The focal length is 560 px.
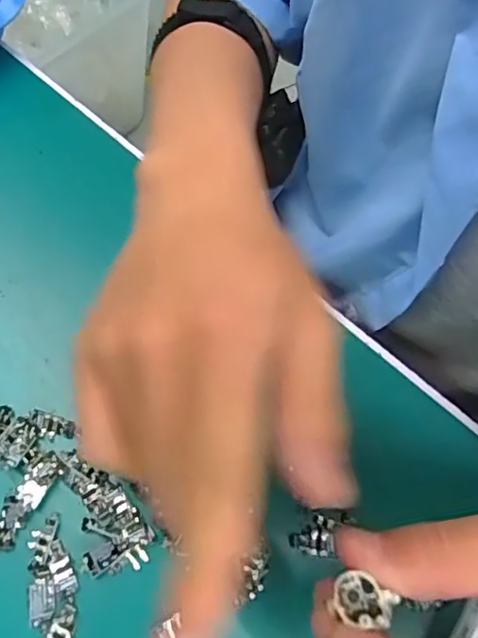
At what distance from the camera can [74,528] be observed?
0.941ft

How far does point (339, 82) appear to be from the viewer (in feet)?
0.888

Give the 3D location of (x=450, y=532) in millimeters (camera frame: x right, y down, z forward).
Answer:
(63, 63, 192)

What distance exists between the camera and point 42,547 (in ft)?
0.931

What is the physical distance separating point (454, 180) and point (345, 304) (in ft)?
0.451

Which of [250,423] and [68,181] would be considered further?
[68,181]

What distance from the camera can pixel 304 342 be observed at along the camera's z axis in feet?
0.623

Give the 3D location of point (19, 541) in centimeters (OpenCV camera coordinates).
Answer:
(-10.9, 10.6, 28.4)

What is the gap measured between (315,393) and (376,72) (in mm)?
162

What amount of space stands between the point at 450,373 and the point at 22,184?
319mm

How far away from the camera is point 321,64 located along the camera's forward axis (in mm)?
270

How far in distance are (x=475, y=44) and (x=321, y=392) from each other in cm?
14.7

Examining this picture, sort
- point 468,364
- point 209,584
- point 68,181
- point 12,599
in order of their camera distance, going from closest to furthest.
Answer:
point 209,584 < point 12,599 < point 468,364 < point 68,181

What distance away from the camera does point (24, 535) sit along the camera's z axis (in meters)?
0.286

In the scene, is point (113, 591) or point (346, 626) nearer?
point (346, 626)

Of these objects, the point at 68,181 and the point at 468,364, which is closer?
the point at 468,364

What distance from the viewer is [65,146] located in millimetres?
417

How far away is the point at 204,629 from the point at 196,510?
27 millimetres

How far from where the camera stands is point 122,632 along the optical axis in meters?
0.280

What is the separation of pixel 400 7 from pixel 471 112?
0.193 feet

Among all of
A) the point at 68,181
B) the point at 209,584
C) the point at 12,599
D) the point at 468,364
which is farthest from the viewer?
the point at 68,181

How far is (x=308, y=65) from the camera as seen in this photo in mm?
277

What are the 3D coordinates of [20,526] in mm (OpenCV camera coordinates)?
(-109, 100, 285)
